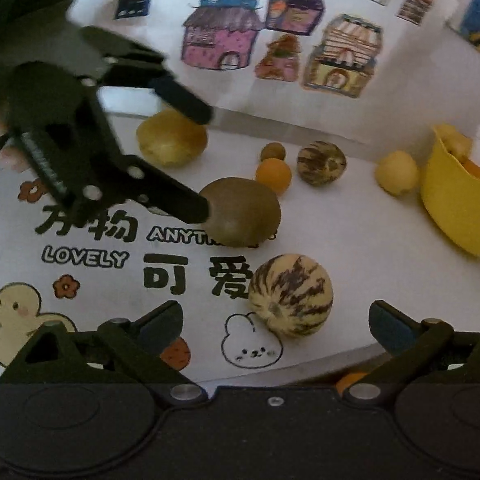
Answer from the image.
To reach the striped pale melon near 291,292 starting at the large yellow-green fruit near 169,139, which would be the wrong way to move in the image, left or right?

left

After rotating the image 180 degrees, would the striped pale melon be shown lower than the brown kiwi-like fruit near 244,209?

no

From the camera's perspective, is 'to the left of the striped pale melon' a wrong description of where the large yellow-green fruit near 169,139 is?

no

